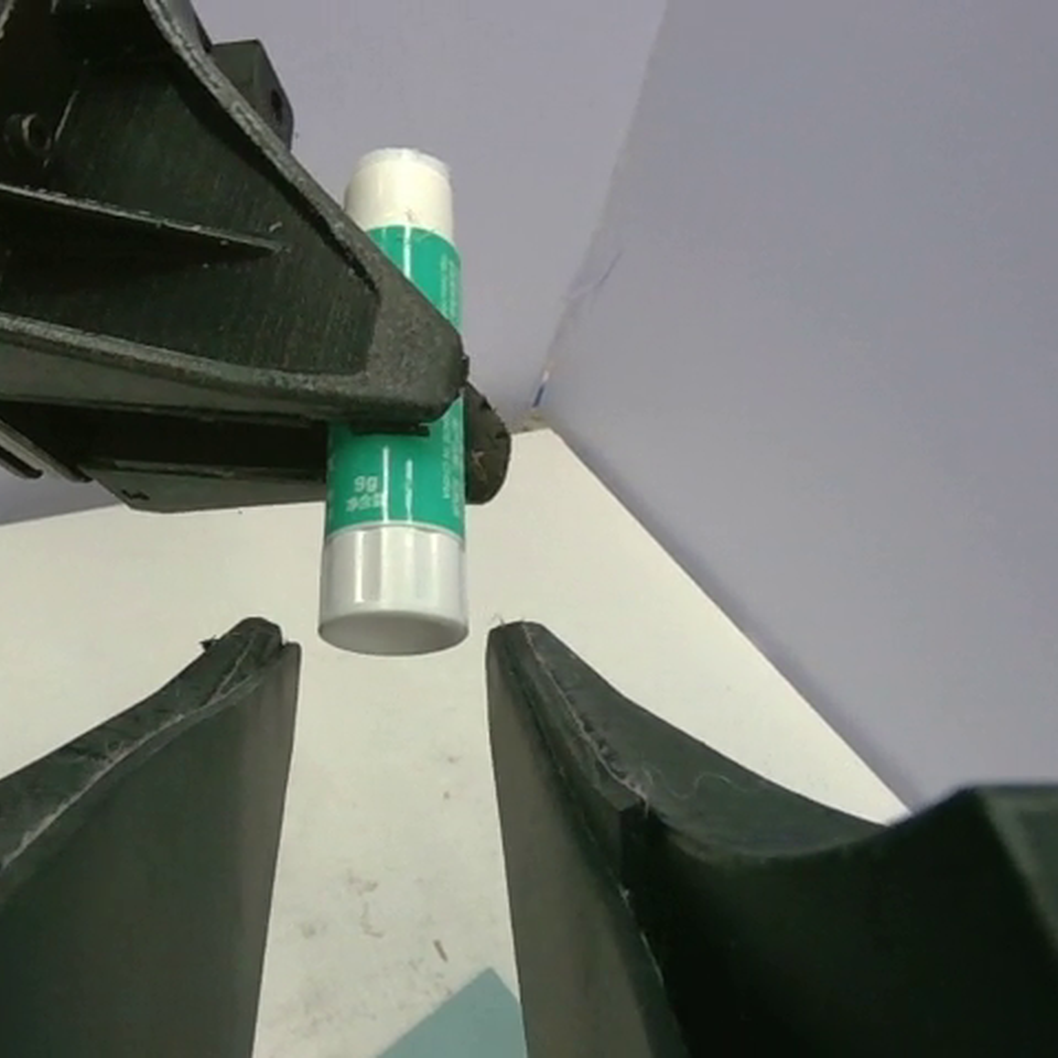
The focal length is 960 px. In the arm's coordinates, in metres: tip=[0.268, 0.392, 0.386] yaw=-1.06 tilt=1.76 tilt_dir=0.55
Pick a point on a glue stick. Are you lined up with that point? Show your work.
Glue stick: at (397, 472)
Going straight down, the gripper lands at: (387, 644)
Offset right in the picture ≈ -0.006 m
Offset up in the picture ≈ -0.004 m
Picture right, in the arm's axes = (cos(yaw), sin(yaw)) = (cos(-1.06), sin(-1.06)) = (0.489, -0.872)
Picture up, in the arm's axes = (-sin(yaw), cos(yaw)) = (0.872, 0.489)
Move = offset right · picture right + offset up · picture up = -0.006 · (0.489, -0.872) + (-0.004) · (0.872, 0.489) = (-0.006, 0.003) m
Target = tip + move = (0.268, 0.392) + (-0.006, 0.003) = (0.262, 0.395) m
Length of the move = √((-0.006)² + 0.003²) = 0.007 m
Lined up (within 0.02 m)? 0.007 < 0.02, so yes
